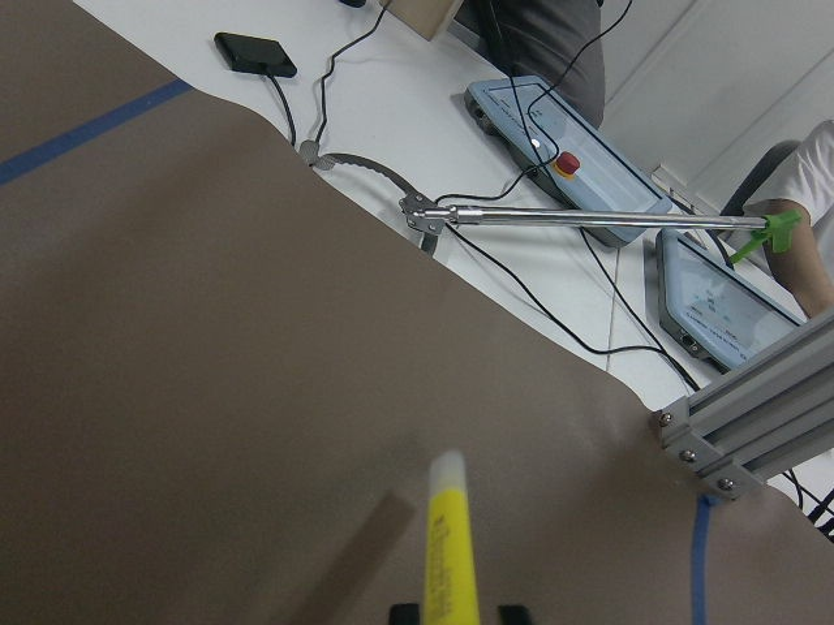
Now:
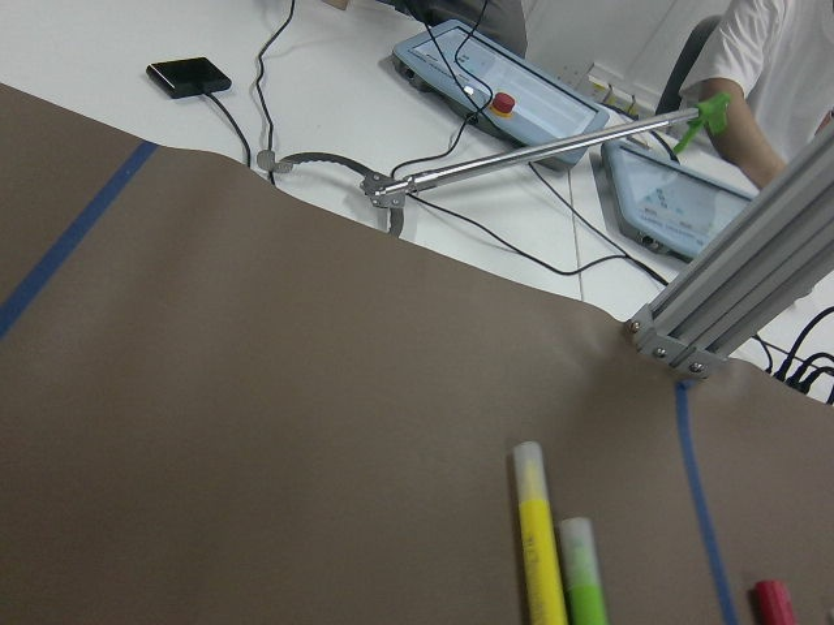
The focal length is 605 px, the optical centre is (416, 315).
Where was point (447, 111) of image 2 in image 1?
[508, 159]
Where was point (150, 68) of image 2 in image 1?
[219, 36]
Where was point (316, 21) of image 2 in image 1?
[398, 42]
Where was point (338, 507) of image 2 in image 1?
[265, 535]
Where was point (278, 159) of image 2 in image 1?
[322, 153]
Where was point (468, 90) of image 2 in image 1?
[535, 142]
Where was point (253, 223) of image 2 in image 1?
[269, 192]
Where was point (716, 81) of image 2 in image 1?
[784, 202]
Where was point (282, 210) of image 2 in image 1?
[305, 189]
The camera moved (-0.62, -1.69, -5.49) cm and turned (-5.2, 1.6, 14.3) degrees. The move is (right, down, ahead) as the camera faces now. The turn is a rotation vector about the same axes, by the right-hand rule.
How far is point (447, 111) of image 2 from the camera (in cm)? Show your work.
In image 1: (508, 159)
Lens distortion: small
Without the rotation = (508, 159) rotated by (5.2, -1.6, -14.3) degrees = (444, 83)
Disparity in y = 83 - 111 = -28 px
Pixels from centre = 83 - 315 = -232 px
Depth = (focal length * move down - pixels from centre * move ahead) / disparity = (605 * (-1.69) - (-232) * (-5.49)) / (-28) = (-1022.45 - 1273.68) / (-28) = -2296.13 / (-28) = 82.0 cm
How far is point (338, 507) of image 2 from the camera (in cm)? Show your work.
In image 1: (265, 535)
Lens distortion: small
Without the rotation = (265, 535) rotated by (5.2, -1.6, -14.3) degrees = (303, 508)
Disparity in x = 303 - 338 = -35 px
Pixels from centre = 303 - 416 = -113 px
Depth = (focal length * move right - pixels from centre * move ahead) / disparity = (605 * (-0.62) - (-113) * (-5.49)) / (-35) = (-375.1 - 620.37) / (-35) = -995.47 / (-35) = 28.4 cm
